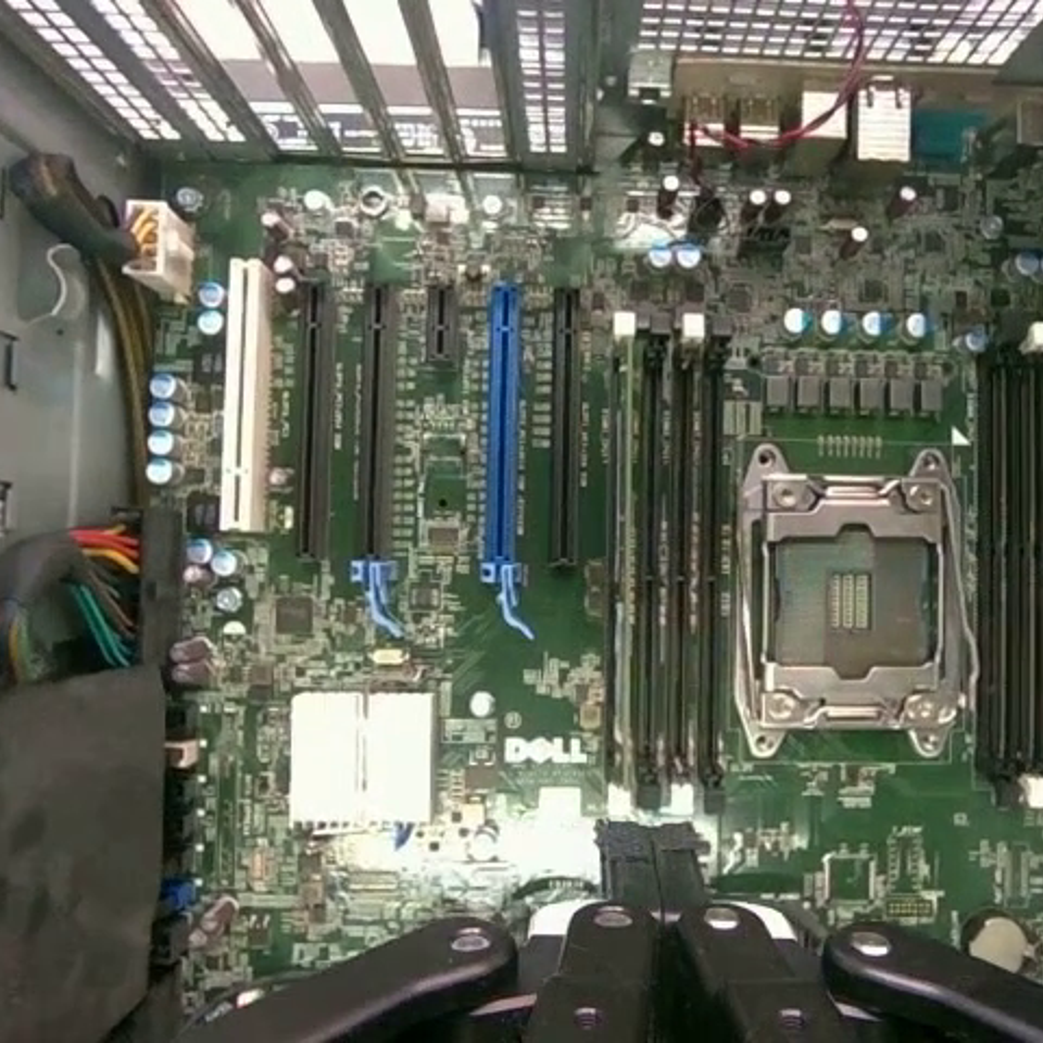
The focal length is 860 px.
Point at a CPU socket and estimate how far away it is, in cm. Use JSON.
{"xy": [857, 639], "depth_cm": 28.7}
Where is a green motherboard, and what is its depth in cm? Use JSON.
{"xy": [655, 357], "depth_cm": 27.9}
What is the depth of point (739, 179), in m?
0.292
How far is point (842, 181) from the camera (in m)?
0.288
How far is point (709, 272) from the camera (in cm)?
29.2
